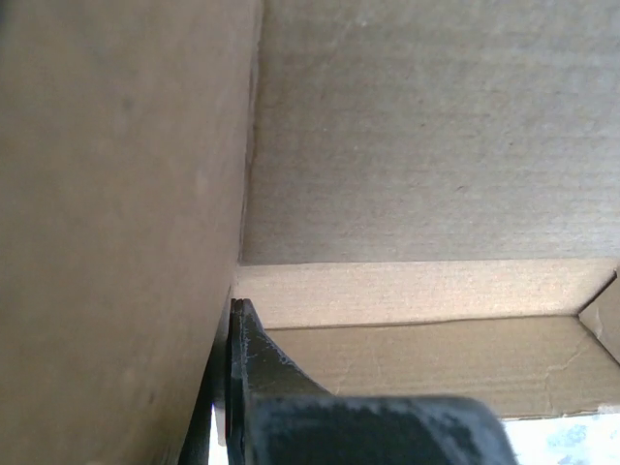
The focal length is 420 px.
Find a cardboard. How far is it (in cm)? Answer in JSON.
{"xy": [323, 294], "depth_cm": 18.3}
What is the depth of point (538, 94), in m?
0.112
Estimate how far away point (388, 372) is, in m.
0.185
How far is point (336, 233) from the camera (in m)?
0.149
